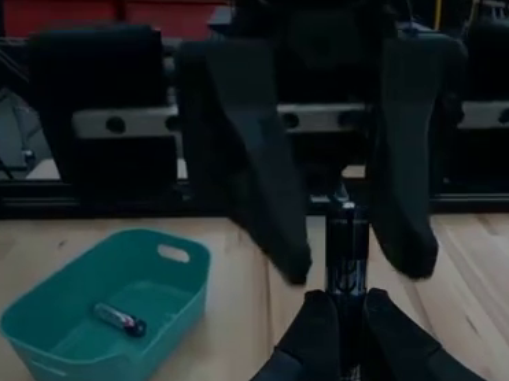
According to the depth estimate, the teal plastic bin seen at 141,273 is 16.9 inches from the camera.
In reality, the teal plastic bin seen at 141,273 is 6.3 inches wide.
